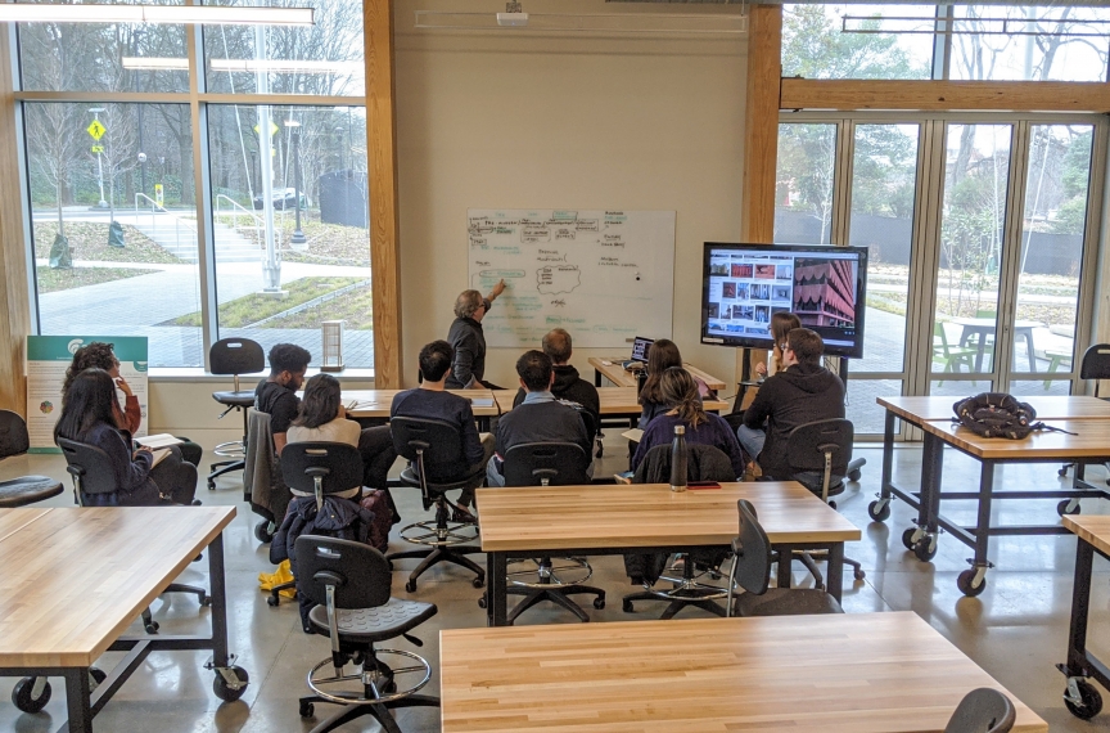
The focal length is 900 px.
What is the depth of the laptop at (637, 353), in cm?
689.1
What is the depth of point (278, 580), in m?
4.672
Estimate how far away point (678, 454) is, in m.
3.744
